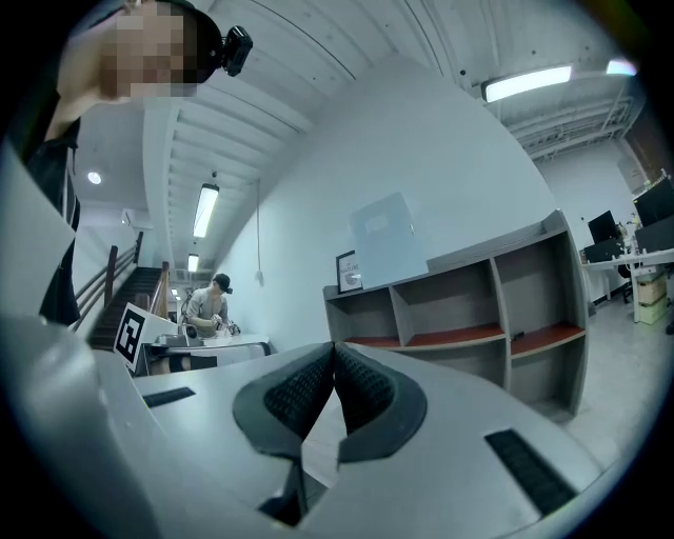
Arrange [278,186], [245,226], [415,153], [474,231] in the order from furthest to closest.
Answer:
[245,226] → [278,186] → [415,153] → [474,231]

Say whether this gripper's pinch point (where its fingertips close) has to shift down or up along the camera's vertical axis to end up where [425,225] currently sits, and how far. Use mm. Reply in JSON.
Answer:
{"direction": "up", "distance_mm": 212}

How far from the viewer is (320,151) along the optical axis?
3.285 ft

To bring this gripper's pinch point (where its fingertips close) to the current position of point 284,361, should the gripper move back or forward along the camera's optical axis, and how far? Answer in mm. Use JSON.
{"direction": "back", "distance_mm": 28}

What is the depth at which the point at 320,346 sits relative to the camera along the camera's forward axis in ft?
0.326

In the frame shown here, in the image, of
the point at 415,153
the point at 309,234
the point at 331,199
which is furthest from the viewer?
the point at 309,234

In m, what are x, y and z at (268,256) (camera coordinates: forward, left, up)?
(1.402, 0.645, 0.100)

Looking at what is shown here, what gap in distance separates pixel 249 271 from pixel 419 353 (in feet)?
5.995

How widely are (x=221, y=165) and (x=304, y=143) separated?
3.523 feet

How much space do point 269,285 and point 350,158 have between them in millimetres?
1185

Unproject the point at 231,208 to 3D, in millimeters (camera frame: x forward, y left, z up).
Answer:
(2127, 1656, 907)

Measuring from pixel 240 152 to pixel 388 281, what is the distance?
1.934m

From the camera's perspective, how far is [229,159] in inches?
53.51

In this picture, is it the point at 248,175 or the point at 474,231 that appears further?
the point at 248,175

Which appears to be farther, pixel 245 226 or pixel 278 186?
pixel 245 226

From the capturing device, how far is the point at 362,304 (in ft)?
2.375

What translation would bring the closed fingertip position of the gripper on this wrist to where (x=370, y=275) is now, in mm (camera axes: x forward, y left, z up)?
(488, -130, 22)

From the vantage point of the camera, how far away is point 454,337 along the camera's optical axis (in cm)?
40.8

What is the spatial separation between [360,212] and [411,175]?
0.919 feet

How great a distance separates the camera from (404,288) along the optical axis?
0.582 m

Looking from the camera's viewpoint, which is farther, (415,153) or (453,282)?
(415,153)

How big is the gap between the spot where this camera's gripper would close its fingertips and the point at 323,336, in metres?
0.853

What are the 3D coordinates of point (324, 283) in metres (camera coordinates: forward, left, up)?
(0.899, 0.073, -0.095)

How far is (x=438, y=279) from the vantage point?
51.7 centimetres

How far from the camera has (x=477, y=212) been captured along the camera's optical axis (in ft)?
1.408

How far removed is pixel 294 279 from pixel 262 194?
1179 mm

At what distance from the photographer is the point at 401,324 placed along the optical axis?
49.3 cm
